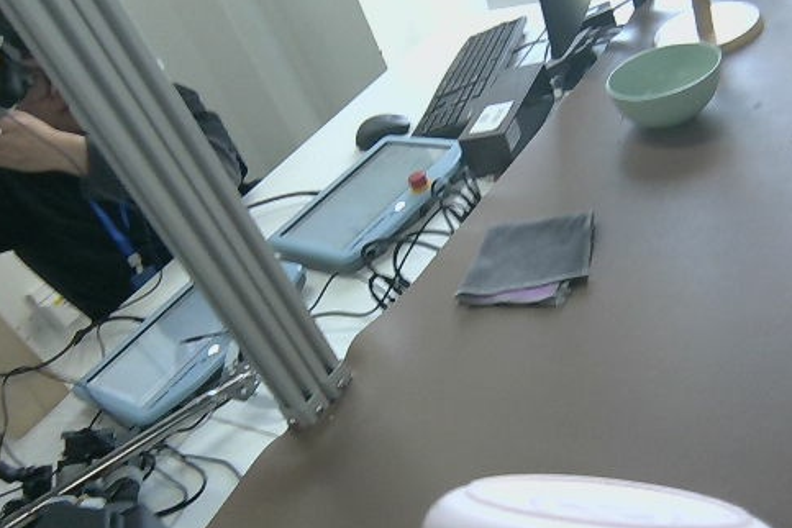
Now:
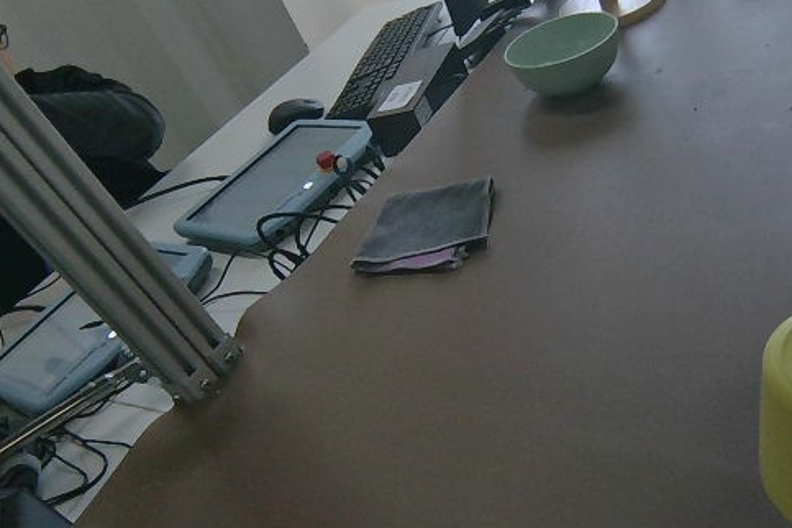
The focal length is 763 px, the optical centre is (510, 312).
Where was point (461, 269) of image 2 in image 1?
[563, 306]
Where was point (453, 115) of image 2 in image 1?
[550, 142]
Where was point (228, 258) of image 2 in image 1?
[326, 277]
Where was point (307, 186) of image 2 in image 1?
[399, 206]
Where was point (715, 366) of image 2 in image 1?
out of view
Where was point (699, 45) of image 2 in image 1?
out of view
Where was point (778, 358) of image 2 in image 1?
out of view
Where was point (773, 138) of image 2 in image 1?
out of view
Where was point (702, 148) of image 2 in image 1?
out of view
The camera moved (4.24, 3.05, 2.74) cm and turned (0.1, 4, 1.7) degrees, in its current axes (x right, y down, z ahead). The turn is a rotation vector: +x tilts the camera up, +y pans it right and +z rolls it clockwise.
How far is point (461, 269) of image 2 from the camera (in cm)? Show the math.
In image 1: (563, 306)
Lens distortion: small
With the camera's turn undone = (563, 306) rotated by (-0.1, -4, -1.7) degrees = (509, 307)
Disparity in x = 509 − 461 = 48 px
Pixels from centre = 509 − 510 = -1 px
Depth = (focal length × move right − pixels from centre × move ahead) ÷ disparity = (763 × 4.24 − (-1) × 2.74) ÷ 48 = (3235.12 − (-2.74)) ÷ 48 = 3237.86 ÷ 48 = 67.5 cm
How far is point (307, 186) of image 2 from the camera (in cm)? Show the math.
In image 1: (399, 206)
Lens distortion: small
With the camera's turn undone = (399, 206) rotated by (-0.1, -4, -1.7) degrees = (341, 210)
Disparity in x = 341 − 307 = 34 px
Pixels from centre = 341 − 510 = -169 px
Depth = (focal length × move right − pixels from centre × move ahead) ÷ disparity = (763 × 4.24 − (-169) × 2.74) ÷ 34 = (3235.12 − (-463.06)) ÷ 34 = 3698.18 ÷ 34 = 108.8 cm
